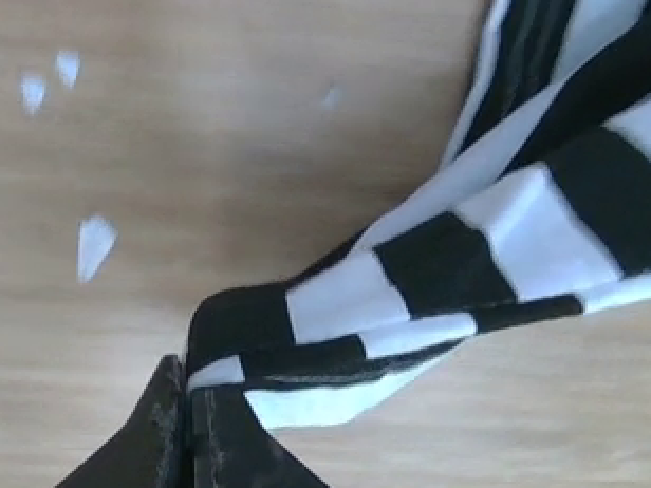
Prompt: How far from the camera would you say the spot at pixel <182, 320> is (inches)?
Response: I'd estimate 8.6 in.

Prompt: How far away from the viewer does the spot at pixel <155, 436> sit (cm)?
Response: 10.4 cm from the camera.

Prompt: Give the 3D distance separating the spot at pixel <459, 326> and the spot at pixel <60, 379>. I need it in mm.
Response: It comes to 109 mm.

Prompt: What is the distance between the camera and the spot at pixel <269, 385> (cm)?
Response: 15.9 cm or so.

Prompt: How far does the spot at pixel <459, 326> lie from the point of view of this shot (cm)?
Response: Approximately 16.6 cm.

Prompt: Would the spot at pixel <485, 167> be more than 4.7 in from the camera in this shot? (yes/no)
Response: Yes.

